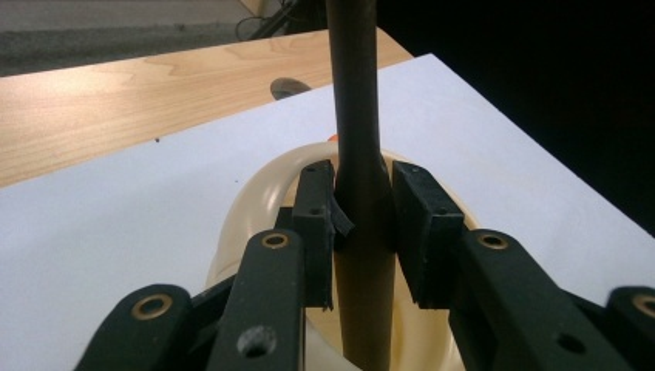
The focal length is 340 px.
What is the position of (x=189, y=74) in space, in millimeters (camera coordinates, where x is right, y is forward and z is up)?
(-121, 292, 97)

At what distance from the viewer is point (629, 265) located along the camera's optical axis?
338 millimetres

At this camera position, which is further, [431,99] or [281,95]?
[431,99]

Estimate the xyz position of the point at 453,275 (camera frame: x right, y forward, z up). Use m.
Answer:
(0.031, 0.081, -0.022)

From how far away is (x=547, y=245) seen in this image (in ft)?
1.007

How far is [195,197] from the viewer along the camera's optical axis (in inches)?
7.91

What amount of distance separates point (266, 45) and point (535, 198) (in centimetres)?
32.8

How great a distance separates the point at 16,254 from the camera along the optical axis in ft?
0.494

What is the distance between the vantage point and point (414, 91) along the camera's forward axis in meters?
0.383

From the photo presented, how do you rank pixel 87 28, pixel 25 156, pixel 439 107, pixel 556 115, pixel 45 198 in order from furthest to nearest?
pixel 87 28 > pixel 556 115 > pixel 439 107 > pixel 25 156 > pixel 45 198

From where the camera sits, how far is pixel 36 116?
216mm

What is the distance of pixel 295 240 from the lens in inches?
2.88

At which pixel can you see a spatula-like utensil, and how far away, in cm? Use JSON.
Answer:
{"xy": [356, 155], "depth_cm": 9.2}

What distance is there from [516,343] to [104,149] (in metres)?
0.250

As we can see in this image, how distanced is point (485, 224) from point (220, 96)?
25.6 cm

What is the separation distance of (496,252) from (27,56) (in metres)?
1.479

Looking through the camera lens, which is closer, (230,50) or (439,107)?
(230,50)

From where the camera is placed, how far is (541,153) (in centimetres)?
41.3
